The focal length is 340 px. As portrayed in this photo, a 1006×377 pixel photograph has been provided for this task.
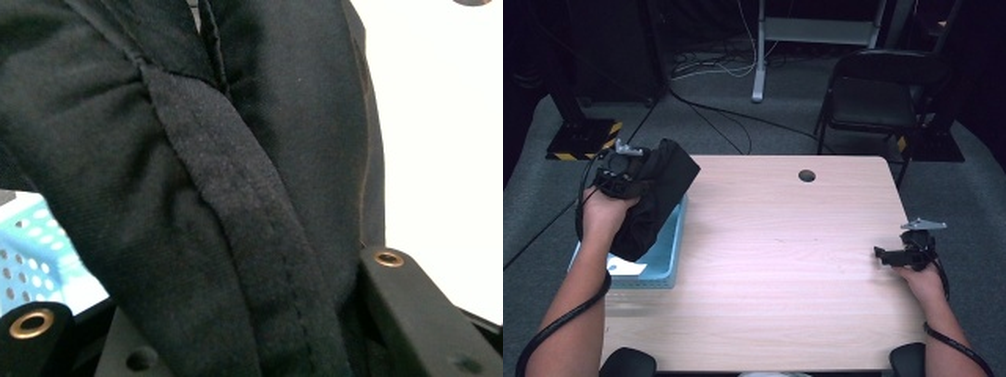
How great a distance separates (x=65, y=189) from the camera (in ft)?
0.191

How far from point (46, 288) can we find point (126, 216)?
0.257 metres

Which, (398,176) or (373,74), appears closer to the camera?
(398,176)

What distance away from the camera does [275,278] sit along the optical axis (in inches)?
2.44

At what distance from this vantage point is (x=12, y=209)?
22.8cm

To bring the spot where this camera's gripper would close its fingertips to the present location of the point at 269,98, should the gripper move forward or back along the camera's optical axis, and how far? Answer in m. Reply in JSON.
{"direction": "back", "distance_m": 0.033}

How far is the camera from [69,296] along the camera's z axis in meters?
0.275

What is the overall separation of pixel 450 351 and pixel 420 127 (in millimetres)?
320

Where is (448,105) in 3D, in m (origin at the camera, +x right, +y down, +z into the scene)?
(0.191, -0.080, 0.345)

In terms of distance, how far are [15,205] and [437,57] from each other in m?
0.421

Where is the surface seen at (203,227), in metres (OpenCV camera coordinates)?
(-0.009, 0.007, 0.062)

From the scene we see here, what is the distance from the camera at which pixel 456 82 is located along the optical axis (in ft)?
1.174

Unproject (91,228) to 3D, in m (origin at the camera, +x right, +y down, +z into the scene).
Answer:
(-0.028, 0.007, 0.058)

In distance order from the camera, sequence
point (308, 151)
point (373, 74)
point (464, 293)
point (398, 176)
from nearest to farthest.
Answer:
1. point (308, 151)
2. point (464, 293)
3. point (398, 176)
4. point (373, 74)

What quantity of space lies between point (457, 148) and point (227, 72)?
30.8 cm

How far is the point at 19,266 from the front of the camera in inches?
9.42

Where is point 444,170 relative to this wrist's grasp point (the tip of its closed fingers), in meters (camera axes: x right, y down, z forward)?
(0.168, -0.022, 0.202)

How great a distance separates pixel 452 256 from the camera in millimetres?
280

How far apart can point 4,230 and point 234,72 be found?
232 millimetres

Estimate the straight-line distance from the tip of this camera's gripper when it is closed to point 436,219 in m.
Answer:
0.237

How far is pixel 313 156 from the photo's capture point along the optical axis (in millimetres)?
79

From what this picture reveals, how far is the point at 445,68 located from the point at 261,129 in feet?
1.202

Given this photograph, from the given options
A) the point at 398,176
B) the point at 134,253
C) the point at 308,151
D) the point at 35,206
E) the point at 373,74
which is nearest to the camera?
the point at 134,253

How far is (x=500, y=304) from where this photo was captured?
263mm

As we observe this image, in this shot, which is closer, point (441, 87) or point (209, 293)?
point (209, 293)

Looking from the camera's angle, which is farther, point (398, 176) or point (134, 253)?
point (398, 176)

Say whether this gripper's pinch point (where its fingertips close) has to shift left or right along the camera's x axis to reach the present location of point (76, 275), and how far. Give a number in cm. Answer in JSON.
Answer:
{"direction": "left", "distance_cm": 15.4}
